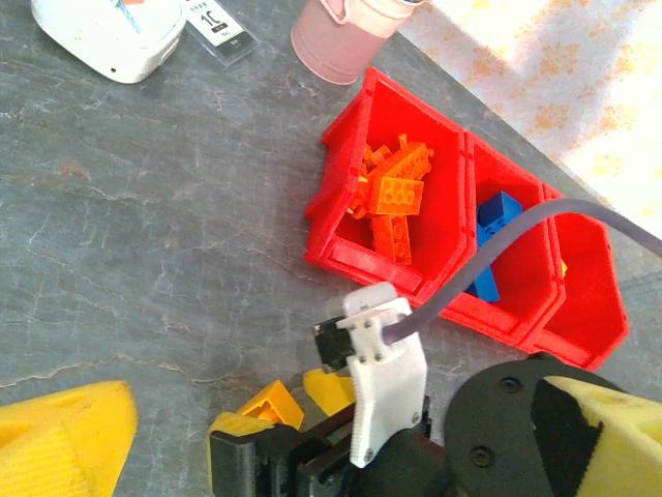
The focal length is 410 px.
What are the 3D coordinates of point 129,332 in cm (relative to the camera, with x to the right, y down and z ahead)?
(-12.5, 5.3, 25.9)

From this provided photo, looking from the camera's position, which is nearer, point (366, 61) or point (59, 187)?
point (59, 187)

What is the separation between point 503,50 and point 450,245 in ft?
1.304

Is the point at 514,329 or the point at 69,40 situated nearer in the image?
the point at 69,40

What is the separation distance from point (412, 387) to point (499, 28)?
554mm

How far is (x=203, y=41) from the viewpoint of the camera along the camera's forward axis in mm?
368

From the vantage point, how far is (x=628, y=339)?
0.585 metres

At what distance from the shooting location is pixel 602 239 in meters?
0.482

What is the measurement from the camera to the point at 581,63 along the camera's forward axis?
1.862 feet

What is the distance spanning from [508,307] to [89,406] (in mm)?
411

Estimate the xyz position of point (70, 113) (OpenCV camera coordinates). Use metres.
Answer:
(-0.184, -0.098, 0.290)

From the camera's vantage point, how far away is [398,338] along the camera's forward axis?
0.589 ft

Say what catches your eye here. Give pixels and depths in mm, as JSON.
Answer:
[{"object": "bins", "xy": [357, 260], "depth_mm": 328}]

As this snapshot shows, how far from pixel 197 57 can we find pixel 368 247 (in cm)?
23.4

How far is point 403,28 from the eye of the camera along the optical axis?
0.581m

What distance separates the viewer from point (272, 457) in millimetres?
182

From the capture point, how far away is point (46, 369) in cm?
23.0

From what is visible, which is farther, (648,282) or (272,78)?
(648,282)
